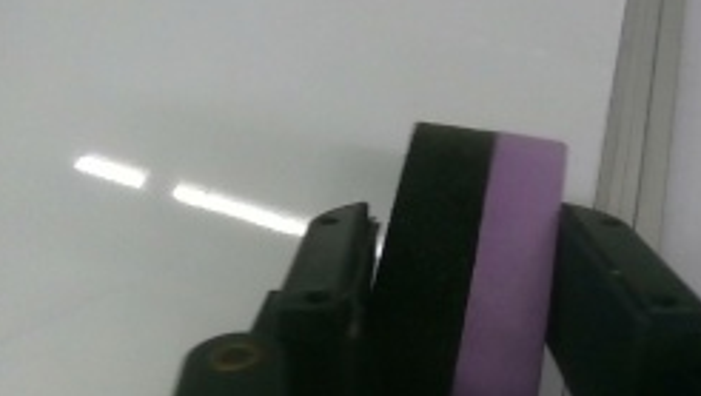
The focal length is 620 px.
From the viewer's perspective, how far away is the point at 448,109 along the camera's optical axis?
0.574 ft

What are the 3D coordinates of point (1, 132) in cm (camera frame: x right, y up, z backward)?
(-9.6, 1.8, -18.0)

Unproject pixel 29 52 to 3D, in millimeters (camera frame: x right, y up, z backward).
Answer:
(-94, 43, -192)

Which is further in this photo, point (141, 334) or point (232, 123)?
point (232, 123)

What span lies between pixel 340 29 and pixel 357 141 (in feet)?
0.130

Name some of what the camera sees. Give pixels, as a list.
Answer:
- eraser [483,354]

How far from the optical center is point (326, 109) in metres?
0.177

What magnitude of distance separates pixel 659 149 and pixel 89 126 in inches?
6.20

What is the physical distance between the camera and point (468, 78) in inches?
7.07

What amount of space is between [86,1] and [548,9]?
0.143 meters

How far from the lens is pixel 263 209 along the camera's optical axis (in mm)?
164

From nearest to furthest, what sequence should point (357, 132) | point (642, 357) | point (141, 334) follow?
point (642, 357)
point (141, 334)
point (357, 132)

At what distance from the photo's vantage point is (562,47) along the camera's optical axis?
18.3cm

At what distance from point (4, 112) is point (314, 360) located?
15.0 cm

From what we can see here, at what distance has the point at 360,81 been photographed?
0.181m

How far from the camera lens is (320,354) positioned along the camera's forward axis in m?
0.073

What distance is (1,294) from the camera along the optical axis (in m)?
0.158

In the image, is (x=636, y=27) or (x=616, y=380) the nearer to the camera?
(x=616, y=380)
